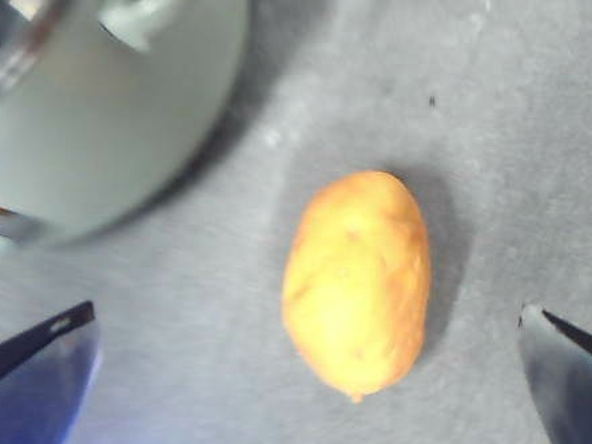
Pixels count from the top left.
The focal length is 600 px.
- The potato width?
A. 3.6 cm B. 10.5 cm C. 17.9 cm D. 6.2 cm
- D. 6.2 cm
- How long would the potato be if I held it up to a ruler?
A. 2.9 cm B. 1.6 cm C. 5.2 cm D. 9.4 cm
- D. 9.4 cm
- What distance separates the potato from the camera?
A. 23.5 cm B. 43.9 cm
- A. 23.5 cm
